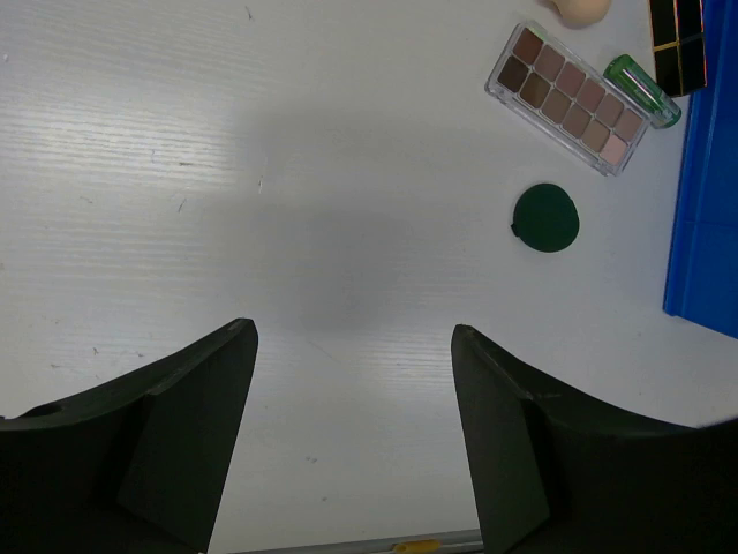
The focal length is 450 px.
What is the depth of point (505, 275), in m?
0.354
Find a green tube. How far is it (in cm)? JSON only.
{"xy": [641, 90], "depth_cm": 32.7}
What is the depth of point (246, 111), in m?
0.279
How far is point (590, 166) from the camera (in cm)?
34.8
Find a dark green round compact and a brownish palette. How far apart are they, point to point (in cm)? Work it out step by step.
Dark green round compact: at (546, 216), depth ≈ 34.4 cm
Brownish palette: at (570, 98), depth ≈ 32.6 cm
Difference in the image plane ≈ 8.4 cm
Depth difference = 34.4 - 32.6 = 1.8 cm
Distance = √(difference in the image plane² + depth difference²) = √(8.4² + 1.8²) = 8.6 cm
